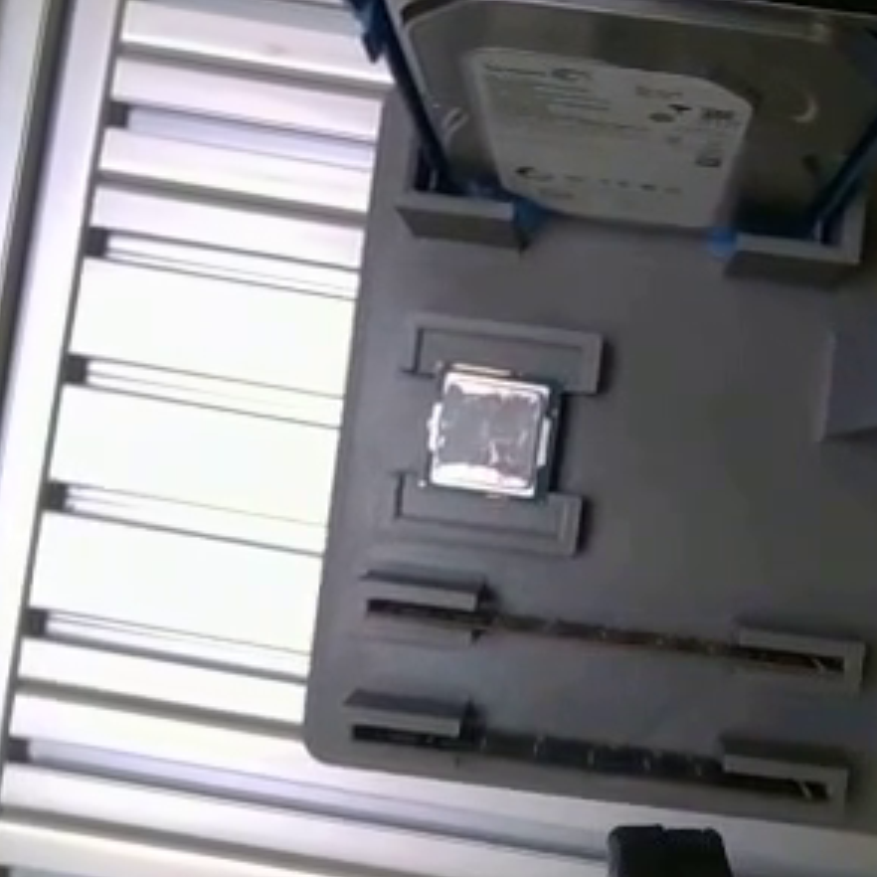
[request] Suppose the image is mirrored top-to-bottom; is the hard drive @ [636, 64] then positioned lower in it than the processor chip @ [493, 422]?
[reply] Yes
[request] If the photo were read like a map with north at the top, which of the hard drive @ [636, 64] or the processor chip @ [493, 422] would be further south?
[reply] The processor chip
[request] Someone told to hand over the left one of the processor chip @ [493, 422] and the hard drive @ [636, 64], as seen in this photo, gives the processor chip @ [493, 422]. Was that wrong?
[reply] No
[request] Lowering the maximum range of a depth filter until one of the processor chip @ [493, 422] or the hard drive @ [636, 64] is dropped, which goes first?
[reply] The processor chip
